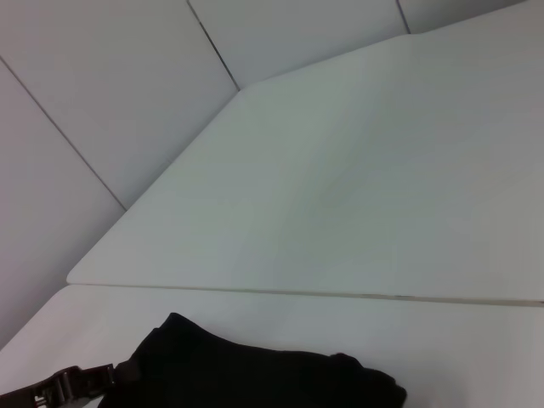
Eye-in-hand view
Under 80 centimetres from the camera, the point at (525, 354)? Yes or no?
Yes
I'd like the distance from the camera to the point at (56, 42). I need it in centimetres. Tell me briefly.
Along the camera's viewing axis, the point at (56, 42) is 87.6 centimetres out.
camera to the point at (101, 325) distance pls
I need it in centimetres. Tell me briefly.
The point at (101, 325) is at a depth of 66.1 centimetres.
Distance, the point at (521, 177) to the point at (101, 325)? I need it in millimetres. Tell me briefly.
The real-world distance between the point at (521, 177) and the point at (101, 325) is approximately 515 millimetres.
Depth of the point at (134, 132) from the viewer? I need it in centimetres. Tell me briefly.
The z-distance from the camera to the point at (134, 132) is 99.3 centimetres.
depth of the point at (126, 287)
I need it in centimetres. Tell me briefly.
From where the picture was taken, the point at (126, 287) is about 70.7 centimetres away.
